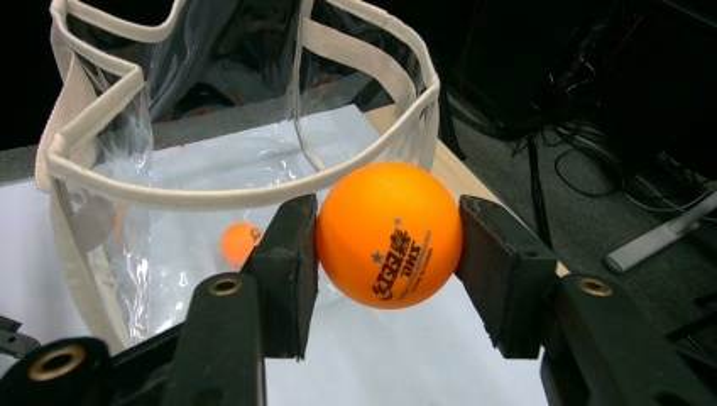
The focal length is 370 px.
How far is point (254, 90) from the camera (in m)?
0.39
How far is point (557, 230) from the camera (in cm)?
130.5
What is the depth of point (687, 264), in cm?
128.3
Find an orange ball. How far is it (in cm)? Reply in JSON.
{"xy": [242, 234], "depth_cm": 33.3}
